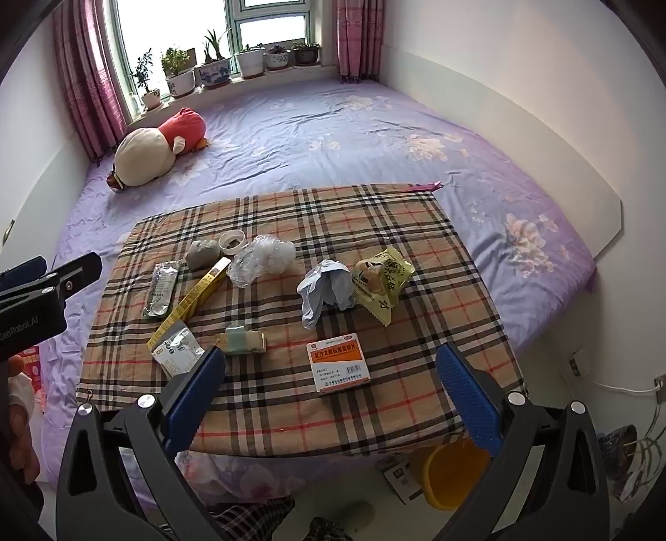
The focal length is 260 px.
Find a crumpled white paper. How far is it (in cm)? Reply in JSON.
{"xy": [327, 289], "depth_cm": 26.1}
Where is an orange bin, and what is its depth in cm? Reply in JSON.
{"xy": [452, 475], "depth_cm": 55.7}
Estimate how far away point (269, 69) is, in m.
1.300
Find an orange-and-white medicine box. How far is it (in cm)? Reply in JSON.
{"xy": [339, 366], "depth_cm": 22.3}
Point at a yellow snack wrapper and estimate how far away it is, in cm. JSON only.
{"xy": [381, 281], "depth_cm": 24.8}
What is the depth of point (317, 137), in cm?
101.5
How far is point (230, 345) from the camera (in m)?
0.231
